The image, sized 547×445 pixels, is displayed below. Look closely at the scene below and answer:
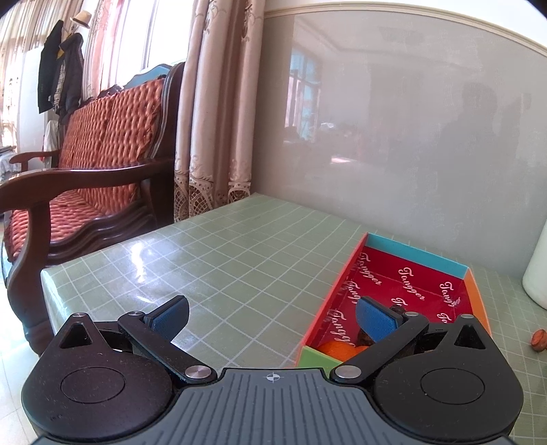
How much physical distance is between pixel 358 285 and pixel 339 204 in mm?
321

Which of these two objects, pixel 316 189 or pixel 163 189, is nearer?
pixel 316 189

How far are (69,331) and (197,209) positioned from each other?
60.1 cm

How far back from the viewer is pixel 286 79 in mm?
578

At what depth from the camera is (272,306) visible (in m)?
0.28

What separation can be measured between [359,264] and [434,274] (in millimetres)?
115

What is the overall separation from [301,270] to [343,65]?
0.49 m

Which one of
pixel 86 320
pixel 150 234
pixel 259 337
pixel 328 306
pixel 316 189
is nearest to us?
pixel 86 320

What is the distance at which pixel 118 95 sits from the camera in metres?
0.85

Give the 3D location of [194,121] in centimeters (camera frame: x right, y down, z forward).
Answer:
(-19.7, -28.5, 57.0)

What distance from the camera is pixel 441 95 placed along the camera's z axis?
0.39 m

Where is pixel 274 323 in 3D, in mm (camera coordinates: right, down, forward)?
(1, 88, 250)

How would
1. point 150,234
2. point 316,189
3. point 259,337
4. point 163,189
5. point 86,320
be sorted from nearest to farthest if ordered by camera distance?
point 86,320, point 259,337, point 150,234, point 316,189, point 163,189

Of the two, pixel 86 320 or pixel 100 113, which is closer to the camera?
pixel 86 320

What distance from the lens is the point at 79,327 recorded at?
7.2 cm

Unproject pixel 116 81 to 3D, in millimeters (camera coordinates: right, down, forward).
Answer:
(-1103, -1088, 1295)

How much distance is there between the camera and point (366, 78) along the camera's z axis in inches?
18.67

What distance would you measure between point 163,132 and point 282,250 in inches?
21.69

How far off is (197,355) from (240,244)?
0.712 feet

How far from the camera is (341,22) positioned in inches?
17.57

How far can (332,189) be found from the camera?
606mm

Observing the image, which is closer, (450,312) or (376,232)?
(450,312)

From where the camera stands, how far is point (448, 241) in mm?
478
